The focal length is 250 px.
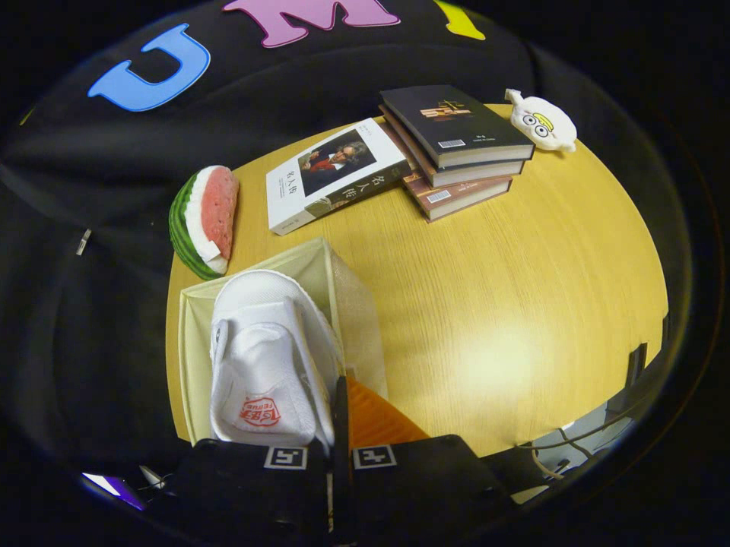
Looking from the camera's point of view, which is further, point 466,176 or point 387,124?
point 387,124

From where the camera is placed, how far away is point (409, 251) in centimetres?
37.2

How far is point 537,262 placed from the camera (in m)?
0.313

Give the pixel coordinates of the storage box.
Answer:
[361,303]

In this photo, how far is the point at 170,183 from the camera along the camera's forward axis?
1.753 feet

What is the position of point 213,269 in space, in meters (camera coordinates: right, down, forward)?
(-0.288, -0.012, 0.414)

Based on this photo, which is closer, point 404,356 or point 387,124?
point 404,356

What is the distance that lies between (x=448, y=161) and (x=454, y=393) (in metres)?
0.350

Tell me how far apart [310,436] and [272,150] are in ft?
2.394

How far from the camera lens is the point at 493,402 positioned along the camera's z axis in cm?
26.1

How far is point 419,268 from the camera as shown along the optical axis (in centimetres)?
35.9

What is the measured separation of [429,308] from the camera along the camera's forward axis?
0.335 meters

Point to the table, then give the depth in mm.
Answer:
(520, 303), 301 mm

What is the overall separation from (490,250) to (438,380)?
0.733 feet

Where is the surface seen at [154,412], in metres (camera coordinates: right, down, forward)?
(-0.670, 0.531, 0.464)

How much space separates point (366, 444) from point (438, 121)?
0.418m

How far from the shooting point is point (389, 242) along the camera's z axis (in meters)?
0.385

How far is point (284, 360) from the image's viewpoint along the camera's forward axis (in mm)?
123

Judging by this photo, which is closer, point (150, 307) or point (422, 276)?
point (422, 276)
